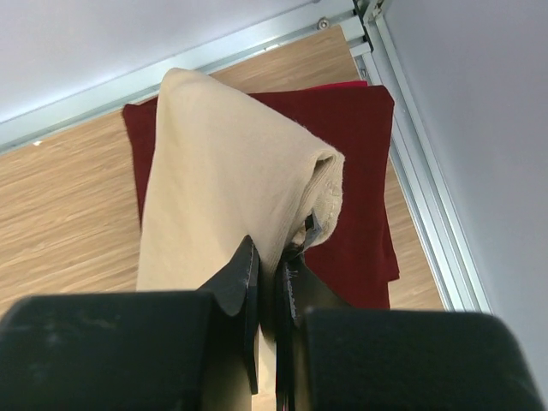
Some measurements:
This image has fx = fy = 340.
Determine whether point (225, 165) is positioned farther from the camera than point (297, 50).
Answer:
No
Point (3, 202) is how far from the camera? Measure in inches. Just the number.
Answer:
13.5
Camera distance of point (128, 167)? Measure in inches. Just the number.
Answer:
13.4
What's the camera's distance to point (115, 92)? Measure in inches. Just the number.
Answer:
14.0
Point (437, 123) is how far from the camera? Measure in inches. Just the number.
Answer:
13.9
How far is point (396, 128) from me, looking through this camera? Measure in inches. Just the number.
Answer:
14.0
